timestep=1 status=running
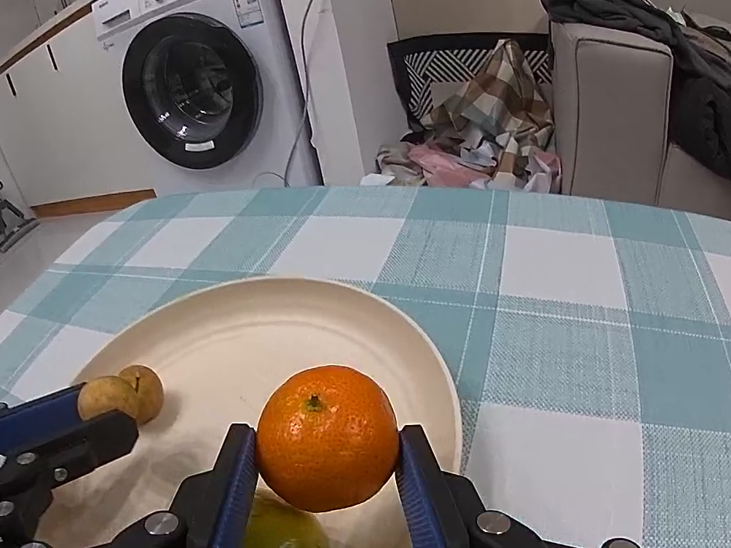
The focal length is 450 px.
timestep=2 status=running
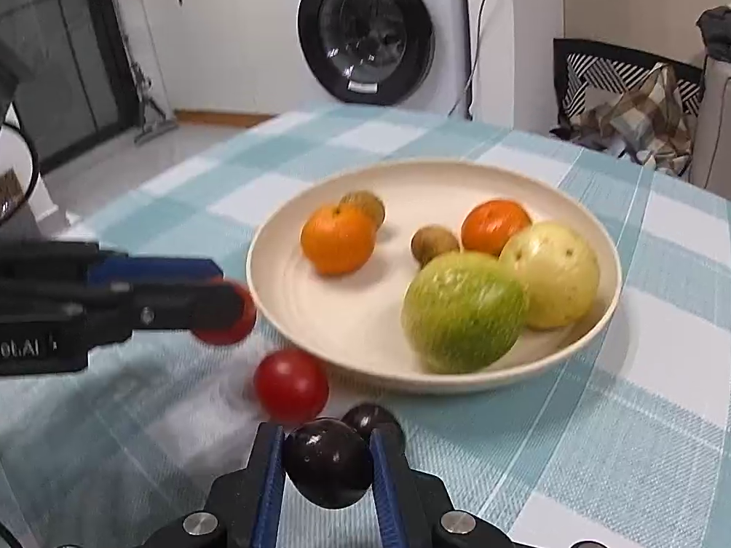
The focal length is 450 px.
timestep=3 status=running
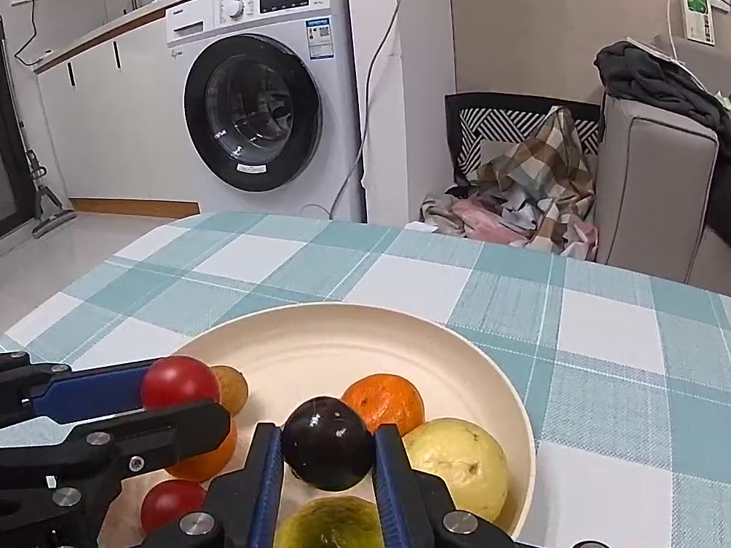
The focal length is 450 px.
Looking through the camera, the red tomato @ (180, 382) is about 15 centimetres away.
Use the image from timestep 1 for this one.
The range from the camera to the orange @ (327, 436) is 11 centimetres.
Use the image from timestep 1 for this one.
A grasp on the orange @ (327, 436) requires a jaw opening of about 4 centimetres.
